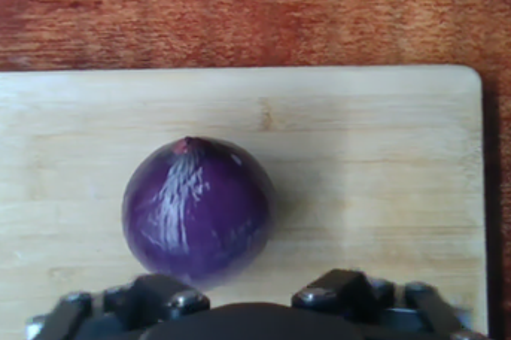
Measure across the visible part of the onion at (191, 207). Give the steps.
Physical size ≈ 8.1 cm
Edges: (127, 186), (269, 233)
Apparent size = √((269 − 127)² + (233 − 186)²) = 150 px
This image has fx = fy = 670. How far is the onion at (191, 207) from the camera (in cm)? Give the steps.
Distance from the camera = focal length × physical size / apparent size = 670 × 8.1 / 150 = 36.2 cm
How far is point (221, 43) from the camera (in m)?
0.43
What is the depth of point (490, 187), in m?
0.43
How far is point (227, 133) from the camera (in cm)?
41.1
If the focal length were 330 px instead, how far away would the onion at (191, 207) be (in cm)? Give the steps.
Distance from the camera = focal length × physical size / apparent size = 330 × 8.1 / 150 = 17.8 cm
